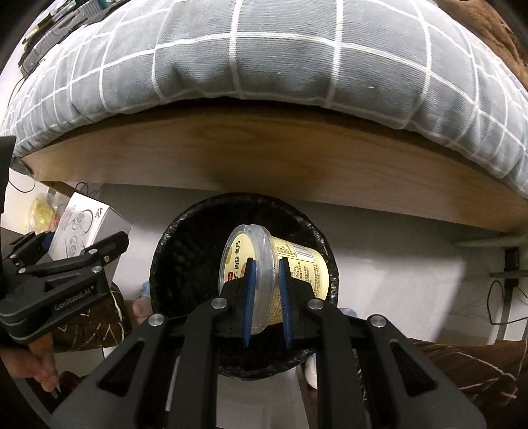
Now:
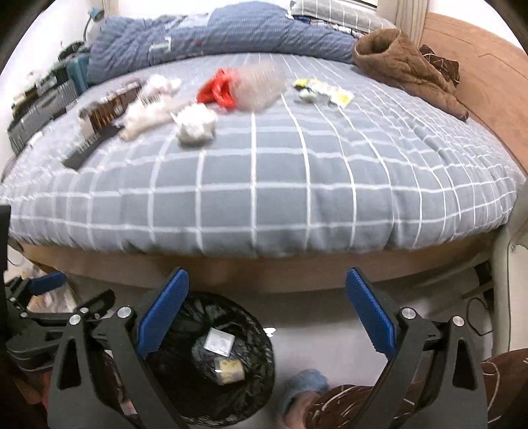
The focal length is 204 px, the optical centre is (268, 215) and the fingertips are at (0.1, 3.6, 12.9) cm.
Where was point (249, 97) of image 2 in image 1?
out of view
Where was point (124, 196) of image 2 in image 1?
[180, 3]
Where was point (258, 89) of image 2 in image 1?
out of view
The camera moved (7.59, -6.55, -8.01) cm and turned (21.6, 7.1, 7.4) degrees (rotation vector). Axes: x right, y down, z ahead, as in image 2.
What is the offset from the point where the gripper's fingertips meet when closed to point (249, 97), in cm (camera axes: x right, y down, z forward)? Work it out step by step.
Match in image 1: out of view, so can't triangulate
Estimated depth ≈ 24.0 cm
Right of the camera ≈ -2.6 cm
Down from the camera ≈ -15.7 cm
From the fingertips = (right, down, depth) - fingertips = (-2.6, -15.7, 24.0) - (0.1, 3.6, 12.9) = (-2.7, -19.3, 11.1) cm
Would closing now pinch that exact spot? no
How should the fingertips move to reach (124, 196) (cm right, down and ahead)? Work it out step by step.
Match in image 1: (180, 3)
Lens distortion: too large to triangulate
Estimated depth ≈ 17.3 cm
Right of the camera ≈ -15.0 cm
Down from the camera ≈ -1.9 cm
From the fingertips = (right, down, depth) - fingertips = (-15.0, -1.9, 17.3) - (0.1, 3.6, 12.9) = (-15.1, -5.5, 4.4) cm
Would closing now pinch that exact spot? no
